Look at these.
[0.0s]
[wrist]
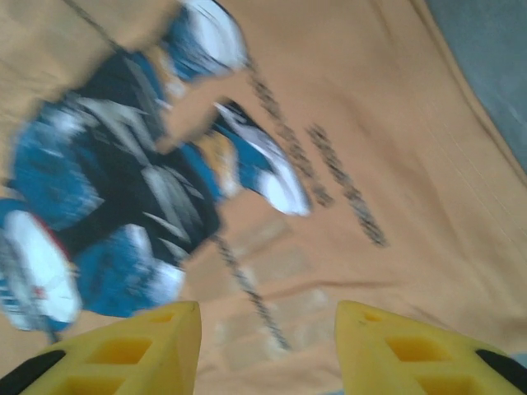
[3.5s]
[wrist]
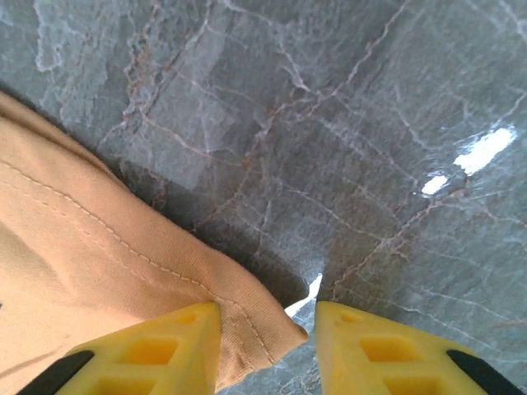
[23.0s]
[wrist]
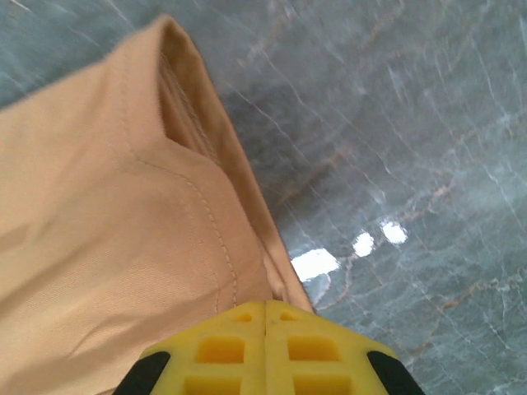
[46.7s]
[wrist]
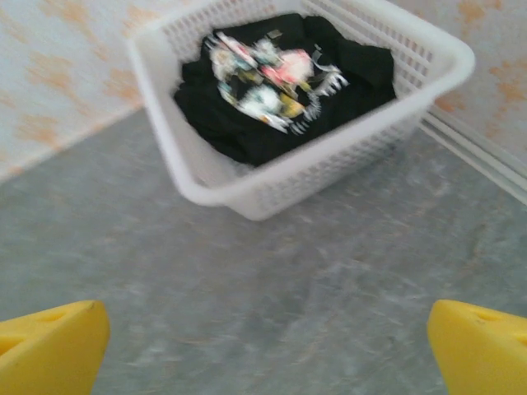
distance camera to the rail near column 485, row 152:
0.325 meters
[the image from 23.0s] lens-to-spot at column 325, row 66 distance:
0.115 meters
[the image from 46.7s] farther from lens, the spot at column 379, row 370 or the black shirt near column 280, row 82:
the black shirt near column 280, row 82
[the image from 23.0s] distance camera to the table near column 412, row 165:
0.124 meters
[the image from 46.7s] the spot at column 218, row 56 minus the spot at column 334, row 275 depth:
0.095 meters
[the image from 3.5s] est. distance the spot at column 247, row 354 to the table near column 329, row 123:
0.071 meters
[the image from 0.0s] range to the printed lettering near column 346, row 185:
0.180 meters
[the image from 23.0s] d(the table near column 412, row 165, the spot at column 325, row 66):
0.050 meters
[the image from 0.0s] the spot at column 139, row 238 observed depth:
0.248 meters
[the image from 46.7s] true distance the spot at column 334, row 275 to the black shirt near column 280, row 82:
0.206 meters
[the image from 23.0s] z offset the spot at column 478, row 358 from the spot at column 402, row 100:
0.028 meters
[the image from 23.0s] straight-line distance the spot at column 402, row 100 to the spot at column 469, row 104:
0.025 meters
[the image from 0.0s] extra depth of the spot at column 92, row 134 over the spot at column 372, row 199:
0.065 meters
